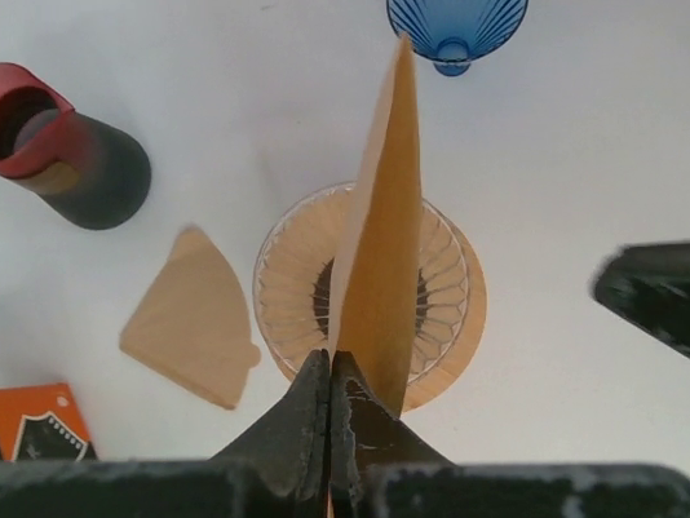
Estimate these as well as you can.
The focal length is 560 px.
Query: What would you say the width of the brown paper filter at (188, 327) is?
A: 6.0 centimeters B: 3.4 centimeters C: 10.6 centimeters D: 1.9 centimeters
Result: C
